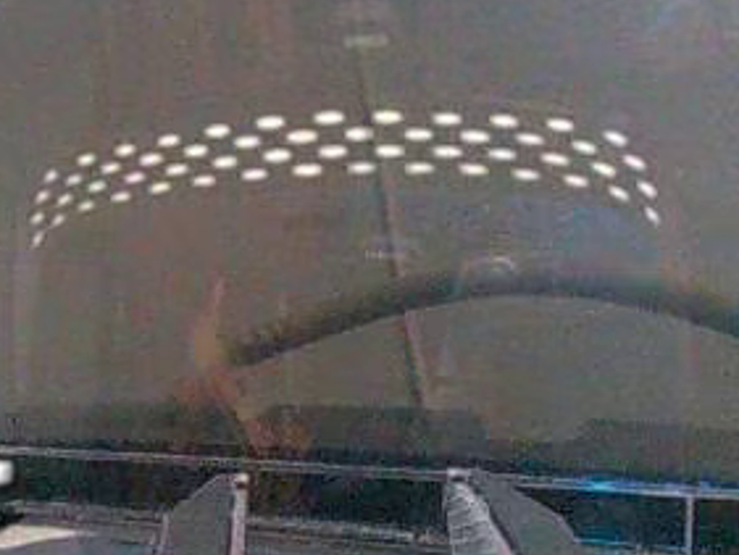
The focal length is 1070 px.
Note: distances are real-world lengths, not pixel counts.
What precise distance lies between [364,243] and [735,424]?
160 millimetres

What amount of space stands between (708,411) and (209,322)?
0.211 metres

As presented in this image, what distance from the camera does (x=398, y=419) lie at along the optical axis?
45.8 centimetres

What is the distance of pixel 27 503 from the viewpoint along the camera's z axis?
1.586 feet

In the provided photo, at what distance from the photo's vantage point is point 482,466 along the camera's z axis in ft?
1.468

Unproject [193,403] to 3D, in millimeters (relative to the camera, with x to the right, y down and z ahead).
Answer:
(-81, 58, 484)

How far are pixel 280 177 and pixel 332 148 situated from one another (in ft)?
0.087

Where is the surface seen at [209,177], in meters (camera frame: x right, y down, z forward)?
(-0.071, -0.044, 0.472)

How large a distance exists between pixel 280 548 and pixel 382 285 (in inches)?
4.65

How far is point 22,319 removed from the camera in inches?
19.69

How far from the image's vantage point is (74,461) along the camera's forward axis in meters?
0.483

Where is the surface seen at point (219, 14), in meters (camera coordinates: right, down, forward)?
(-0.065, -0.112, 0.463)

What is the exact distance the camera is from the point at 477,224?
442 millimetres

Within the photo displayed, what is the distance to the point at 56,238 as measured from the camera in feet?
1.617

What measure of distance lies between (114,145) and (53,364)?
109mm

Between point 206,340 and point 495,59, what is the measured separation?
17.2 cm

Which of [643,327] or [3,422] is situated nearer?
[643,327]

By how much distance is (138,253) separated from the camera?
0.484m

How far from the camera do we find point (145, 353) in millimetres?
488
